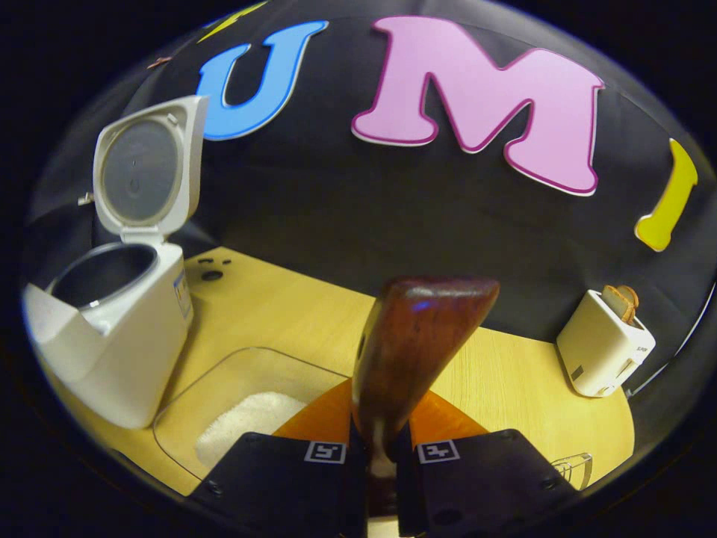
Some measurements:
Which one is more distant from the lens: the point at [361, 370] or the point at [267, 241]? Use a full sentence.
From the camera's viewpoint, the farther of the point at [361, 370] and the point at [267, 241] is the point at [267, 241].
How much further away from here is the point at [328, 322] than the point at [480, 192]? Use a full sentence.
From the viewpoint, the point at [328, 322] is farther than the point at [480, 192] by approximately 12.7 cm.
Ranking the point at [396, 423] and the point at [354, 329] by distance from the camera, which comes out farther? Use a full sentence.
Between the point at [396, 423] and the point at [354, 329], the one lying at greater depth is the point at [354, 329].
Find the distance between the point at [273, 304] and the camera. Use a full sentence.
The distance between the lens and the point at [273, 304] is 45.4 cm.
What's the spatial distance between the point at [354, 329] and the point at [328, 322]? Use a full sentence.
From the point at [354, 329] to the point at [328, 322] it is 4.9 cm.
